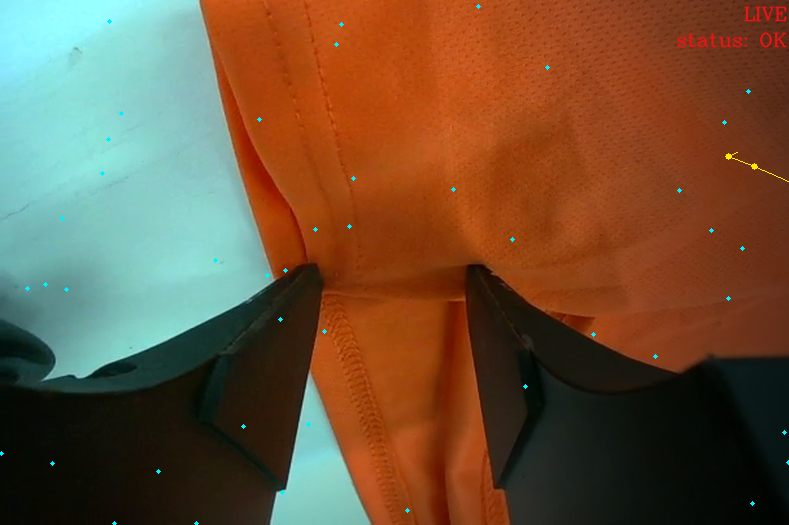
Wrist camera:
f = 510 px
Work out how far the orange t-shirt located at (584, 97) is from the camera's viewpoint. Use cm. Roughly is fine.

12 cm

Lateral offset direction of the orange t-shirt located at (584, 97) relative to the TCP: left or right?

right

